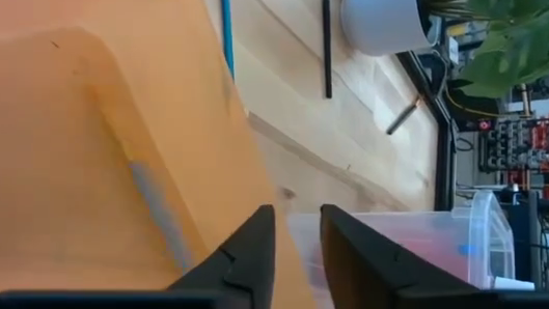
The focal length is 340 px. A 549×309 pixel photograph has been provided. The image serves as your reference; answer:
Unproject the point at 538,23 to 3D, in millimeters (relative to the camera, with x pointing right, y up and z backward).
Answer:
(206, 103, -265)

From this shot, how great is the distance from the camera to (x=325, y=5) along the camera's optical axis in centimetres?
35.5

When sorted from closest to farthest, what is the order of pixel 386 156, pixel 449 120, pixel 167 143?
pixel 167 143 < pixel 386 156 < pixel 449 120

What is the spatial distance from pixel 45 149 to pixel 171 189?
7.1 cm

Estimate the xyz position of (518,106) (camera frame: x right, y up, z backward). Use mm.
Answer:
(3566, 707, -4939)

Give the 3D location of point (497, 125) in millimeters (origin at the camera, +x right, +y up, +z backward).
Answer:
(3346, 429, -5064)

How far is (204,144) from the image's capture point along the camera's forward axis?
0.736 ft

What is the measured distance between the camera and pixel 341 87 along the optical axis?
38.2 centimetres

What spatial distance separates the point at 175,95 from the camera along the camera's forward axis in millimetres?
207

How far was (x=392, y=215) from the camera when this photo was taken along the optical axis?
228 mm

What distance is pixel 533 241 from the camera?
963 millimetres

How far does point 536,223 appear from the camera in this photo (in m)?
0.986

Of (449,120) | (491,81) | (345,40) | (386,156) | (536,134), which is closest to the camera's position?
(491,81)

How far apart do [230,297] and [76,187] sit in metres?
0.150

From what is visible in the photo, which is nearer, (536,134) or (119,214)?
(119,214)

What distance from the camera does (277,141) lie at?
286mm

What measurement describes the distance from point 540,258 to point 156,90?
1.189 m

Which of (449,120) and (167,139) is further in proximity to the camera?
(449,120)

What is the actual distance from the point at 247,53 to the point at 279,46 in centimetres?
4.5

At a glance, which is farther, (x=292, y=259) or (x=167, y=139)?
(x=167, y=139)

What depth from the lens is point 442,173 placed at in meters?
0.695

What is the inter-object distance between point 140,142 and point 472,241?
18.9 cm
